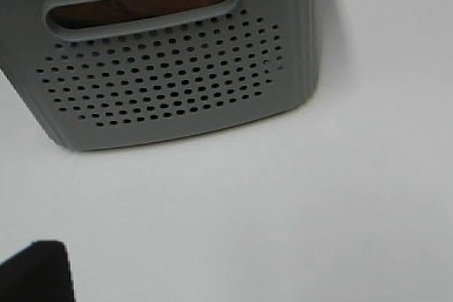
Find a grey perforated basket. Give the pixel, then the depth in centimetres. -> [174, 66], 41 centimetres
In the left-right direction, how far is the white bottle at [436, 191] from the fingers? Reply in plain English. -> The camera can't see the white bottle from here.
